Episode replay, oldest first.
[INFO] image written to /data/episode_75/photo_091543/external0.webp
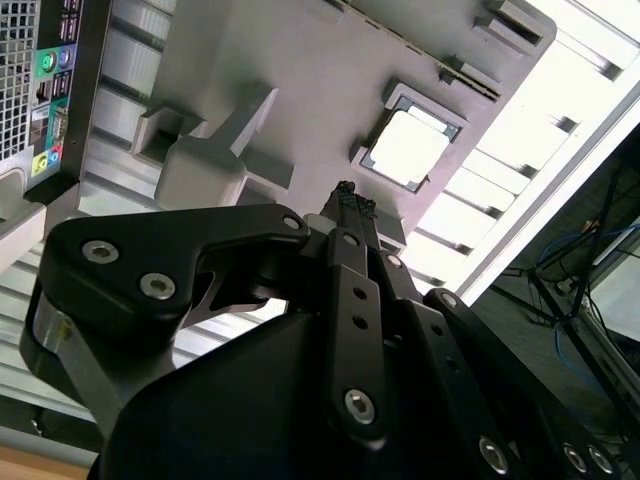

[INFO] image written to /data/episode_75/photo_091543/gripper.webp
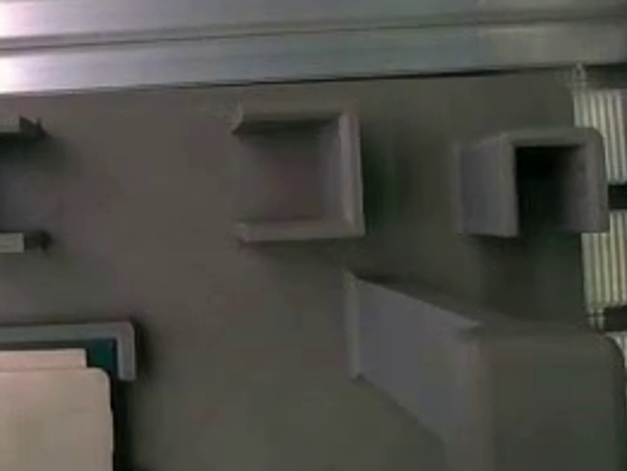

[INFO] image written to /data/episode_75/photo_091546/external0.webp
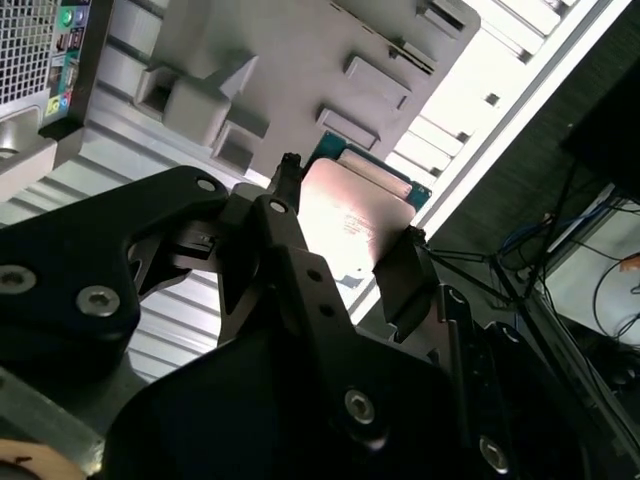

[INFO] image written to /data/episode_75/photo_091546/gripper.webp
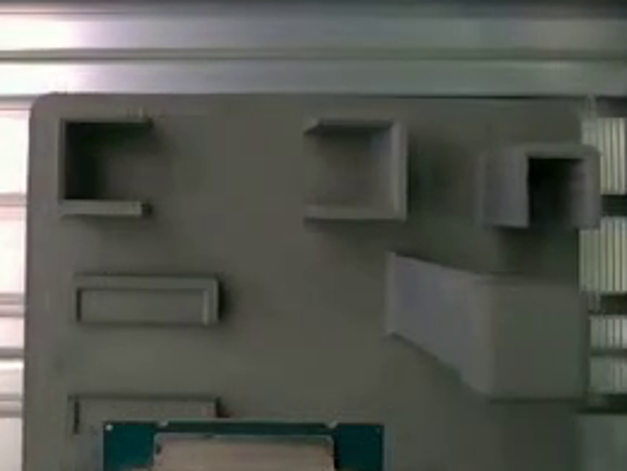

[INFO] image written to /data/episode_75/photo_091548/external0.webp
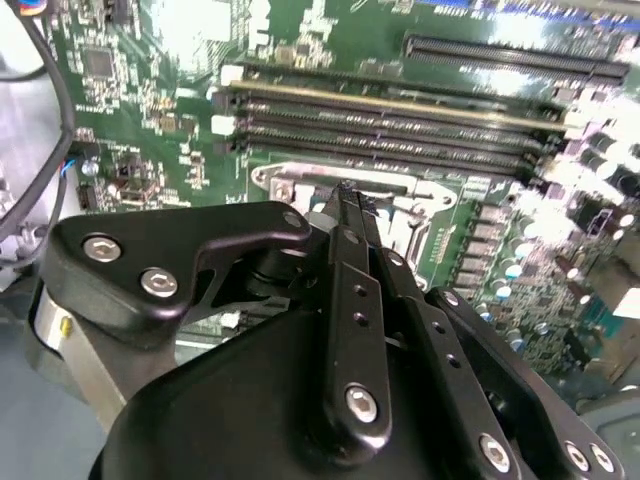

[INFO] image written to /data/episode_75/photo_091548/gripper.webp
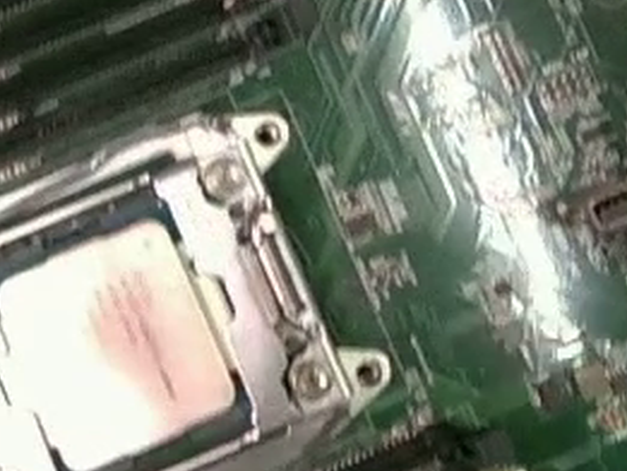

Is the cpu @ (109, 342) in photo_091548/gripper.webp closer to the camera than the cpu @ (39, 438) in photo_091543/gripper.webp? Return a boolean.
True
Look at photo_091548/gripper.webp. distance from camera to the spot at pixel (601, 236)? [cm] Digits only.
22.0
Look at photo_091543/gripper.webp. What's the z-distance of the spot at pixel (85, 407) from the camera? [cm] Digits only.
28.1
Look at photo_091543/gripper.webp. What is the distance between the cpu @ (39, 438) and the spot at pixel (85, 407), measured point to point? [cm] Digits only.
1.6
